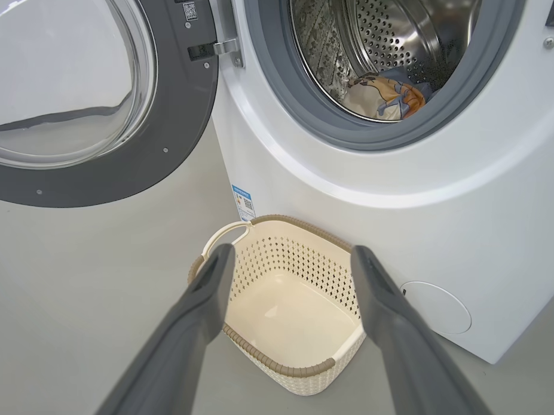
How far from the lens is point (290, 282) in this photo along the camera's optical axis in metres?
0.582

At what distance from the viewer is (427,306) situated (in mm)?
416

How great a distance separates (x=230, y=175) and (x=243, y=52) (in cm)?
26.6

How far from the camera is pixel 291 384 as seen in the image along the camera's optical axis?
1.166 feet

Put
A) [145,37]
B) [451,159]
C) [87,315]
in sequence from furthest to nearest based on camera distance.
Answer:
[87,315], [145,37], [451,159]

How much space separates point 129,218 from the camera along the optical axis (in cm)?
78.3

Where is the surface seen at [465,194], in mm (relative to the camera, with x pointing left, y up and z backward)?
(-193, 13, -295)

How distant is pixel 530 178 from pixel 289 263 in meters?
0.413

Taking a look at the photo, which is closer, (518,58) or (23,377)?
(518,58)

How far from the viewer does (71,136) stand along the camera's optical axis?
410 mm

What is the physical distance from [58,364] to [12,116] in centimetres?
39.9

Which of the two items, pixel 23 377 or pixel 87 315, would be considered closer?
pixel 23 377

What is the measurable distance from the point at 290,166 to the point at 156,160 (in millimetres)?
218

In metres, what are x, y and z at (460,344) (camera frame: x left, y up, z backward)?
(-0.259, -0.194, -0.406)

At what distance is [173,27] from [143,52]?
0.170 feet

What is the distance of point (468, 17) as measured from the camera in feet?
1.612

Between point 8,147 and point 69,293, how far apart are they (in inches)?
13.82

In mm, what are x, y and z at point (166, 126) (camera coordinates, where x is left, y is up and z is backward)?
(170, 125, -453)

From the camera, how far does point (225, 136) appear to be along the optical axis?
22.42 inches

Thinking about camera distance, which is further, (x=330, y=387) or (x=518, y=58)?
(x=330, y=387)

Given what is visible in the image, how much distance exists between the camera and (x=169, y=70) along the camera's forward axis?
0.409 metres

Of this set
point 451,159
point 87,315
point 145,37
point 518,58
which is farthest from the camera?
point 87,315

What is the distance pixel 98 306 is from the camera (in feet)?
1.888
